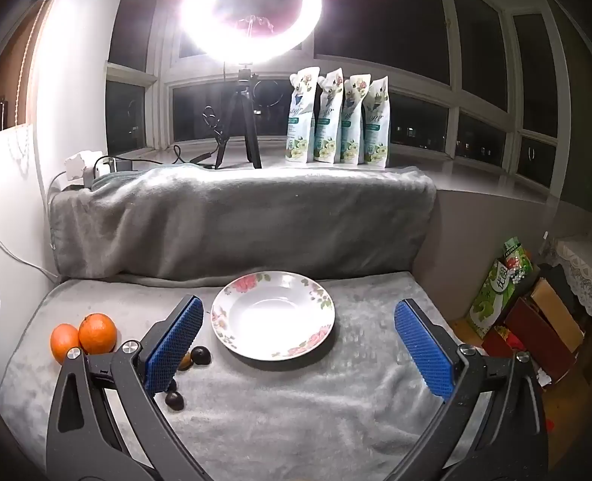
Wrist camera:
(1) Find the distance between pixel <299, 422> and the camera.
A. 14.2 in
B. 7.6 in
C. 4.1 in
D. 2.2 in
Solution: B.
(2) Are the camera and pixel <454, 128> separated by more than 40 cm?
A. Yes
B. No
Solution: A.
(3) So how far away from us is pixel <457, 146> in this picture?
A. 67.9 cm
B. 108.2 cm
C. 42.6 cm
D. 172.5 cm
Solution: B.
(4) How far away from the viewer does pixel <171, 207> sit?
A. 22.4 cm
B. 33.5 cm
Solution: B.
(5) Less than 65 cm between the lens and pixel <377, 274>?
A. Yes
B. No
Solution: A.
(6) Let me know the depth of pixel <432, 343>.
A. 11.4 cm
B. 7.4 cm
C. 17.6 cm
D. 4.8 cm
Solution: B.
